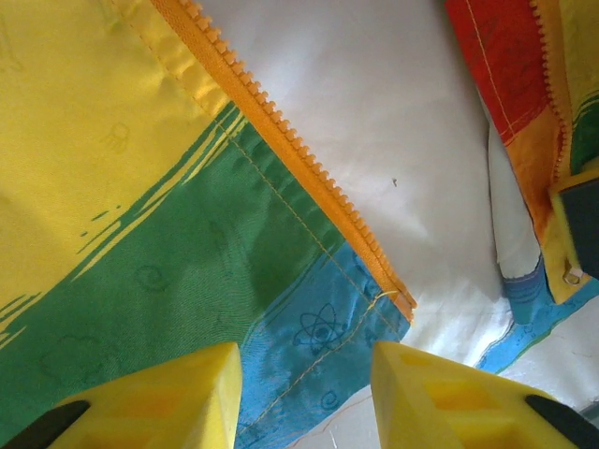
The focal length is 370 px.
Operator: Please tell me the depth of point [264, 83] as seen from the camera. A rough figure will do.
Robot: roughly 11 centimeters
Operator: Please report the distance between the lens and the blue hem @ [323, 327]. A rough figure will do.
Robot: roughly 13 centimeters
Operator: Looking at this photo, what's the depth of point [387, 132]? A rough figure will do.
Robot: roughly 13 centimeters
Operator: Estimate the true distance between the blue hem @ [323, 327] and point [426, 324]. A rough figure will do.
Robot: roughly 5 centimeters
